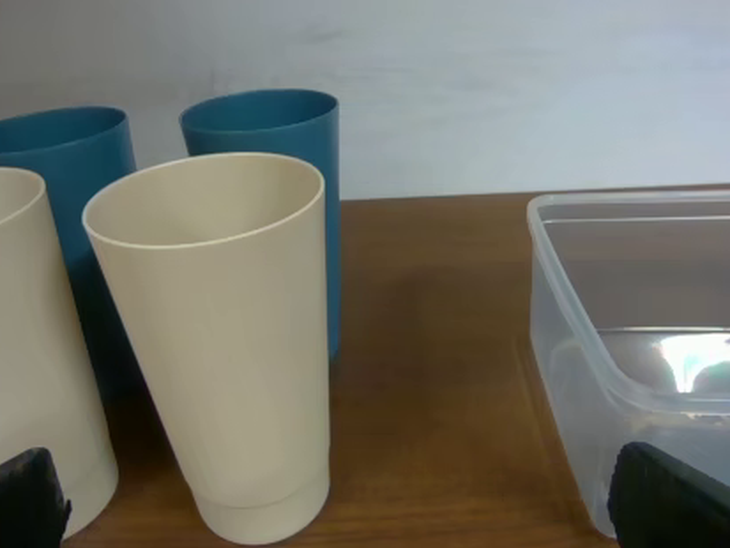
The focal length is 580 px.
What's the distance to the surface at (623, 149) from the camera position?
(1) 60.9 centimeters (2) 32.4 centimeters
(1)
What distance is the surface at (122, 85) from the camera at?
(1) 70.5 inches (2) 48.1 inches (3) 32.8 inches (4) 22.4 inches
(4)
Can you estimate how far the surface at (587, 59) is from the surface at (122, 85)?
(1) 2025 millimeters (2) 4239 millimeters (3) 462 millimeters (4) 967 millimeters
(3)
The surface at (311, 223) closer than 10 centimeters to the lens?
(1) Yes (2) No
(2)
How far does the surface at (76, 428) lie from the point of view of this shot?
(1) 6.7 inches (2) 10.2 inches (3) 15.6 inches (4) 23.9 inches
(2)
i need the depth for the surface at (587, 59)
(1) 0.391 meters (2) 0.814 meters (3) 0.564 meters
(3)
